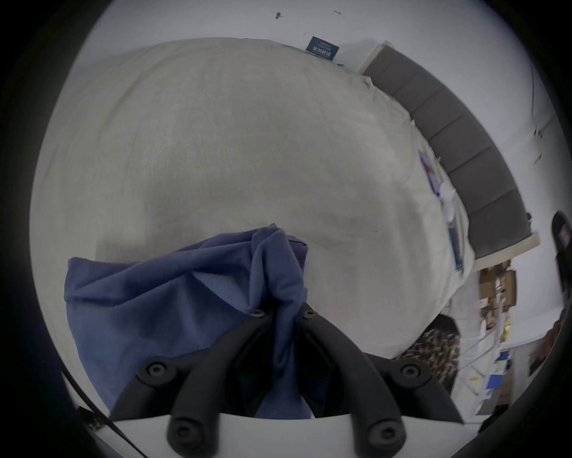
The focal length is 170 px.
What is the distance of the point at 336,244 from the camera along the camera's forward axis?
19.0cm

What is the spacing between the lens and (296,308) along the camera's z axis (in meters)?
0.095

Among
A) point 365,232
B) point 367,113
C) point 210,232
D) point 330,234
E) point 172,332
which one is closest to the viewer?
point 172,332

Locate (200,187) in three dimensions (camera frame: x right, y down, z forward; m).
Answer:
(-0.087, -0.043, 0.153)

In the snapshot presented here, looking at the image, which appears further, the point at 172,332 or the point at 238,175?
the point at 238,175

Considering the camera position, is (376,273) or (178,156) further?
(376,273)

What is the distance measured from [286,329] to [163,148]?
219mm

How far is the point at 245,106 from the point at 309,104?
0.452 feet

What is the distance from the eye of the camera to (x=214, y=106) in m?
0.193

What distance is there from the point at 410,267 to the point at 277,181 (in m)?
0.253

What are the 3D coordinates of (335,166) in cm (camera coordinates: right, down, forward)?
(7.3, -9.3, 23.3)

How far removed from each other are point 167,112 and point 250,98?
136 millimetres

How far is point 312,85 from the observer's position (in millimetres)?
321

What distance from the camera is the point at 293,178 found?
0.197 metres

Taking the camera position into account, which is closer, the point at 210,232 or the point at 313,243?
the point at 210,232

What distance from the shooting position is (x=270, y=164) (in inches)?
7.55

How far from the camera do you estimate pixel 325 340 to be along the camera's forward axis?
0.211 feet

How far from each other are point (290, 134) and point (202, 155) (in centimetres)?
12.8

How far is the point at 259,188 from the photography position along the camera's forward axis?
17.7cm

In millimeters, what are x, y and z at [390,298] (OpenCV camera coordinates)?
(148, 98, 198)

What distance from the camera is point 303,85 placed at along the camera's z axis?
0.996 ft

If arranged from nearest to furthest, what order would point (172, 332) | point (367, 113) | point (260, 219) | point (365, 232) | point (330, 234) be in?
point (172, 332), point (260, 219), point (330, 234), point (365, 232), point (367, 113)

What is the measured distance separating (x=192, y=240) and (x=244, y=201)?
0.209 ft
